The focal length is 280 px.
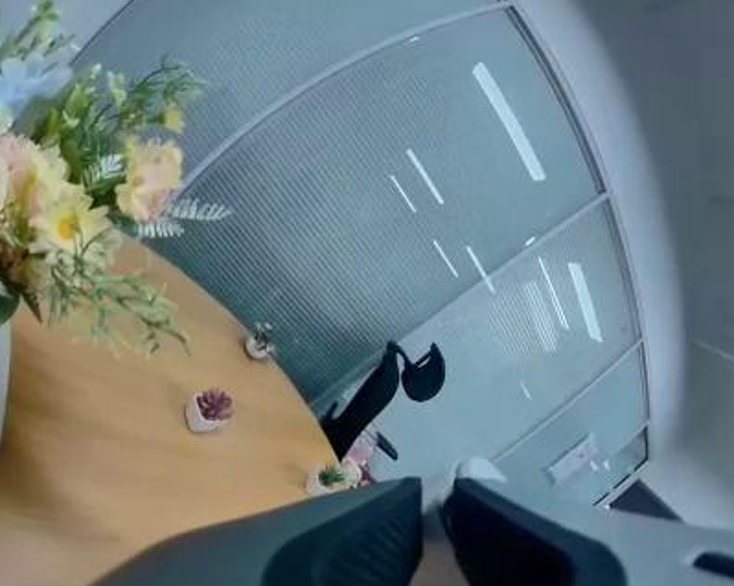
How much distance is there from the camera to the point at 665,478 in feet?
4.669

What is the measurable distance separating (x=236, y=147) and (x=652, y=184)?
2.161 meters

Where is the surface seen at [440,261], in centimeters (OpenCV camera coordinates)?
(30.5, -13.9, 115.2)

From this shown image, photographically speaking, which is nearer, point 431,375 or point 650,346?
point 431,375

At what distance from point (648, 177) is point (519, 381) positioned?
1.503 meters

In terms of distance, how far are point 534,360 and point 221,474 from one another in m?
1.462

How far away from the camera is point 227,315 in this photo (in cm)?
77.0

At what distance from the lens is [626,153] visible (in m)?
1.064

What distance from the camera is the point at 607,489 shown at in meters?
1.673

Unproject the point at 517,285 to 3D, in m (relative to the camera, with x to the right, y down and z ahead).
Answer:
(0.706, -0.054, 1.189)

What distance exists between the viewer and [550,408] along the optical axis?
136.3 cm

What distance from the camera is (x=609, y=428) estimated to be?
1445 mm

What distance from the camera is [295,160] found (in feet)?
3.448

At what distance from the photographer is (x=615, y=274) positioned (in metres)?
1.197

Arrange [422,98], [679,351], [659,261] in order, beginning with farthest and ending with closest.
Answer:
[679,351] → [659,261] → [422,98]

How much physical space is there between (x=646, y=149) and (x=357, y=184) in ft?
5.521

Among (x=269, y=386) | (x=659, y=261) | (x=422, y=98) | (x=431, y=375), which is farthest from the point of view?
(x=659, y=261)

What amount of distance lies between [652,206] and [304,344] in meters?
2.121

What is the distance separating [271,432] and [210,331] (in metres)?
0.278

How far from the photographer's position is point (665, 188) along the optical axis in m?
1.099

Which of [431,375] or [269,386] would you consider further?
[431,375]

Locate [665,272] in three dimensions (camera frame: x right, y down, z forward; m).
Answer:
(1.970, -0.240, 1.212)
